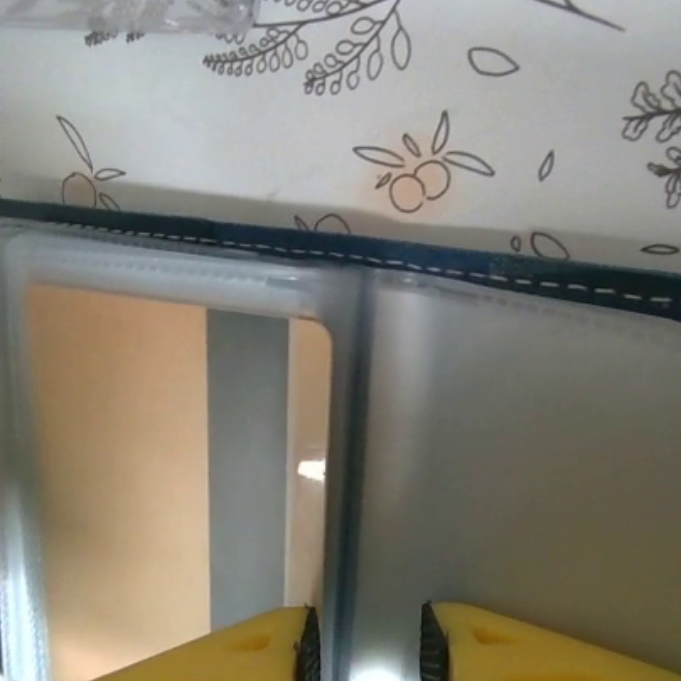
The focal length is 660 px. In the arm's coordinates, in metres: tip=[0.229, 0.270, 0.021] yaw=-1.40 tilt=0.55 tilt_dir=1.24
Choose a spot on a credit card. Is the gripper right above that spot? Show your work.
Credit card: at (115, 469)
Going straight down, the gripper lands at: (391, 614)
Error right in the image ≈ -0.050 m
Error up in the image ≈ 0.018 m
Image right, in the arm's axes = (cos(yaw), sin(yaw)) = (cos(-1.40), sin(-1.40)) = (0.170, -0.985)
Image up, in the arm's axes = (-sin(yaw), cos(yaw)) = (0.985, 0.170)
Move = error right × image right + error up × image up = -0.050 × (0.170, -0.985) + 0.018 × (0.985, 0.170) = (0.009, 0.052) m
New position = tip + move = (0.229, 0.270) + (0.009, 0.052) = (0.238, 0.322) m
Distance to move = √(0.009² + 0.052²) = 0.053 m
Lined up (within 0.02 m)? 0.053 ≥ 0.02, so no
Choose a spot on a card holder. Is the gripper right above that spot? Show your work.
Card holder: at (629, 292)
Going straight down, the gripper lands at: (391, 614)
Error right in the image ≈ 0.032 m
Error up in the image ≈ 0.047 m
Image right, in the arm's axes = (cos(yaw), sin(yaw)) = (cos(-1.40), sin(-1.40)) = (0.170, -0.985)
Image up, in the arm's axes = (-sin(yaw), cos(yaw)) = (0.985, 0.170)
Move = error right × image right + error up × image up = 0.032 × (0.170, -0.985) + 0.047 × (0.985, 0.170) = (0.052, -0.024) m
New position = tip + move = (0.229, 0.270) + (0.052, -0.024) = (0.281, 0.246) m
Distance to move = √(0.052² + (-0.024)²) = 0.057 m
Lined up (within 0.02 m)? 0.057 ≥ 0.02, so no
